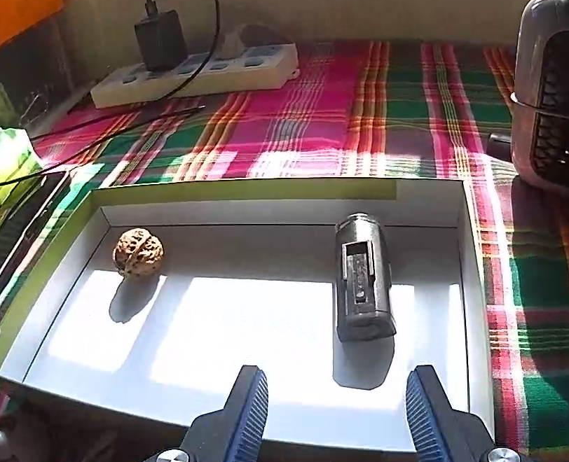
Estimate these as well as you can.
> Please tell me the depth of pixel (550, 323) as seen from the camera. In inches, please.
Its depth is about 7.1 in.
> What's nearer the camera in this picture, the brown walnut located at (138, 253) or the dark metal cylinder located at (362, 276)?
The dark metal cylinder, by the look of it.
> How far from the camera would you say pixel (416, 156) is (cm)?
Its depth is about 30.0 cm.
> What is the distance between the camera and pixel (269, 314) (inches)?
It's about 8.5 in away.
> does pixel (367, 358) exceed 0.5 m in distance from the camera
no
